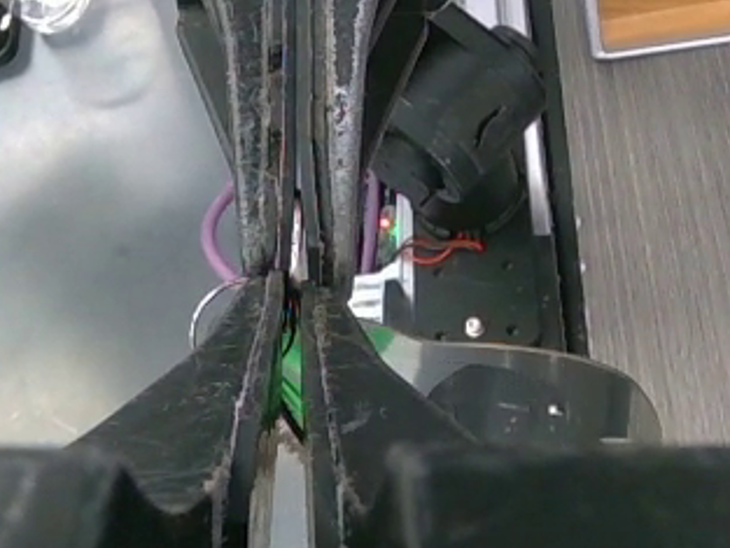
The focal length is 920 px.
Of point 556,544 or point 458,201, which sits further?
point 458,201

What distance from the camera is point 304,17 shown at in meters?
0.14

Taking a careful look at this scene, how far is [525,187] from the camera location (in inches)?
21.07

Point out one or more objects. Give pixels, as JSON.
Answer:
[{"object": "silver ring", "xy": [218, 313]}, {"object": "green key", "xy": [295, 374]}]

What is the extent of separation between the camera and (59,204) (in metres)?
0.66

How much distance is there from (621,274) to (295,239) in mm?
395

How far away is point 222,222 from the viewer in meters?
0.60

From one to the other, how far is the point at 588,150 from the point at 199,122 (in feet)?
0.90

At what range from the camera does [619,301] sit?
0.51m

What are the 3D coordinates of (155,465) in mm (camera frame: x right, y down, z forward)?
(-17, 16, 76)

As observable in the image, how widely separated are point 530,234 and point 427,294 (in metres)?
0.07

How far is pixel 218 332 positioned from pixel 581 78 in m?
0.49

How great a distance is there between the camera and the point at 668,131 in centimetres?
53.8

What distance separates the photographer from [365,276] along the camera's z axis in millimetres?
555

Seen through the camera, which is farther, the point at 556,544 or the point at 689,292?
the point at 689,292

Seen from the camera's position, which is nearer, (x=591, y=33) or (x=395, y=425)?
(x=395, y=425)

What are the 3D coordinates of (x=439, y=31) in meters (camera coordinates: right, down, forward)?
(0.036, -0.118, 0.439)

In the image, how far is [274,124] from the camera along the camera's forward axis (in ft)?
0.47
